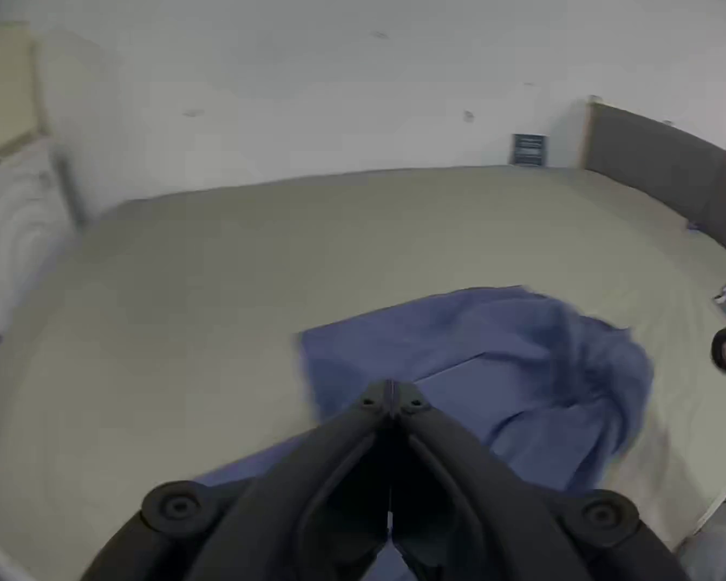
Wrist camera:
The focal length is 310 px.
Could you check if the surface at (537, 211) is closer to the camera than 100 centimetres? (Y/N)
Y
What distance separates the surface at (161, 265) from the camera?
58.9 centimetres
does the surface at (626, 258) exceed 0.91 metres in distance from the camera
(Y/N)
N
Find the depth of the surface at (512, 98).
92.8 centimetres
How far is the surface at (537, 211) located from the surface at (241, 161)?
95.4 centimetres
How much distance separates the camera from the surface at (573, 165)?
112.0 centimetres
